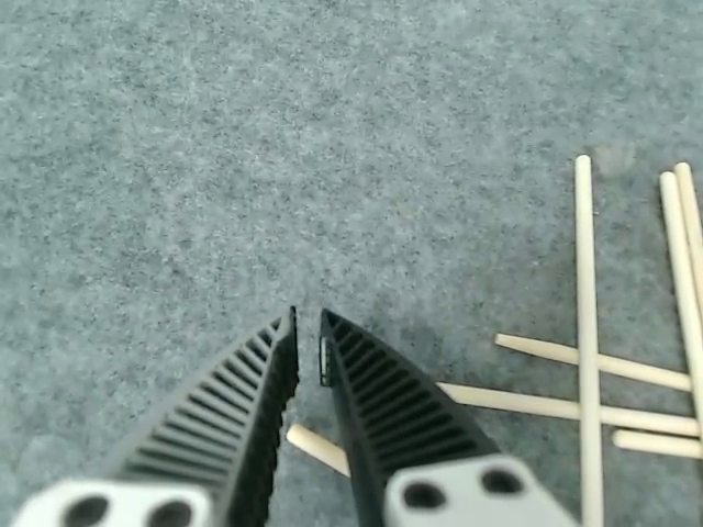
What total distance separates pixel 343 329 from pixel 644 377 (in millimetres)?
113

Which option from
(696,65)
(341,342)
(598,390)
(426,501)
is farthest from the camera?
(696,65)

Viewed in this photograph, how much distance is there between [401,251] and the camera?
0.182m

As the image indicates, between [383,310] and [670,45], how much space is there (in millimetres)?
180

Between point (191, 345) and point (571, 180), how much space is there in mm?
155

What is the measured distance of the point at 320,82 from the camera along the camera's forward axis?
0.663 ft

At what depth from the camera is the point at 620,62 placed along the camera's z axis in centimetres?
21.7

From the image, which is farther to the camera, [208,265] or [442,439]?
[208,265]

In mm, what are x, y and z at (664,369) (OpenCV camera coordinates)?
(107, 34, 171)

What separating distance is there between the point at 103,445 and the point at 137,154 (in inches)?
4.14

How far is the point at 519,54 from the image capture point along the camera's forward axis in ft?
0.705

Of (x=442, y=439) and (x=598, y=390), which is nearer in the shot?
(x=442, y=439)

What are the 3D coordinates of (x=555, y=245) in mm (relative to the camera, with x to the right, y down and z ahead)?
(76, -10, 185)

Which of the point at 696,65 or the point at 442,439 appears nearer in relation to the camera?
the point at 442,439

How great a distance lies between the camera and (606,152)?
20.1 centimetres

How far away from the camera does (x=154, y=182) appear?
0.614 ft

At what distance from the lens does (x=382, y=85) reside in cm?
20.4

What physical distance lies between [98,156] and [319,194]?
0.086m

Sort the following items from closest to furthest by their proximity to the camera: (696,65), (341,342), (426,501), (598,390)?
1. (426,501)
2. (341,342)
3. (598,390)
4. (696,65)

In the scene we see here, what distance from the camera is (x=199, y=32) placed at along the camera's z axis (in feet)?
0.683

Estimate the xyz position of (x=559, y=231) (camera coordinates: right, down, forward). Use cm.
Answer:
(7.9, -1.5, 18.7)

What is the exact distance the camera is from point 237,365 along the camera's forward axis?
4.24 inches

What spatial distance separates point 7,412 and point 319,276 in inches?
4.24
